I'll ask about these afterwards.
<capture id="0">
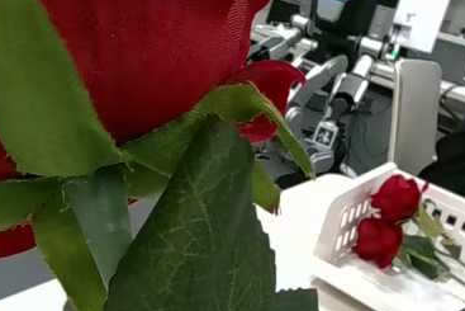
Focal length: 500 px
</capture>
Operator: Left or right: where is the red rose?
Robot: Right
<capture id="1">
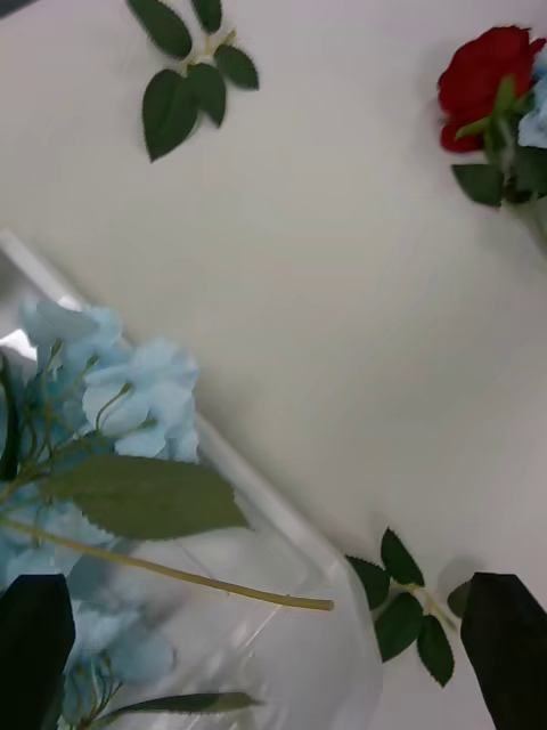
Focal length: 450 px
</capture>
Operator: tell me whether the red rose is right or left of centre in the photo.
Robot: Right
